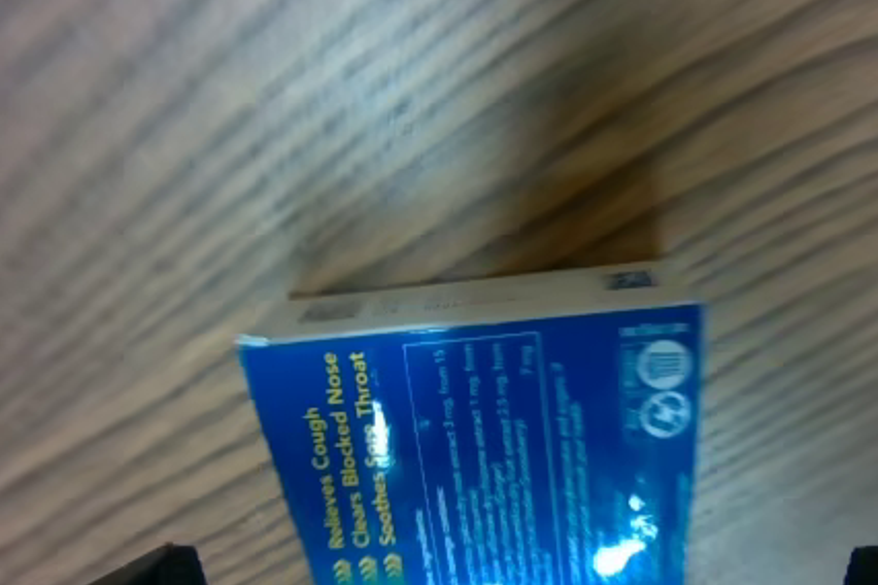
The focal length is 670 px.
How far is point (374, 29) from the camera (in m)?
0.124
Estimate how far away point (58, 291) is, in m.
0.143
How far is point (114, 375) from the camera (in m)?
0.150
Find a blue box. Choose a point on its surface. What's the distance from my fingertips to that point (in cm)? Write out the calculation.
Where the fingertips would meet: at (511, 584), depth ≈ 9.5 cm
Blue box: at (475, 404), depth ≈ 11.9 cm
Ahead = object depth − fingertip depth = 11.9 − 9.5 = 2.4 cm
Right of the fingertips ≈ -0.7 cm
Down from the fingertips ≈ -2.3 cm
Distance = √(ahead² + right² + down²) = √(2.4² + (-0.7)² + (-2.3)²) = 3.4 cm
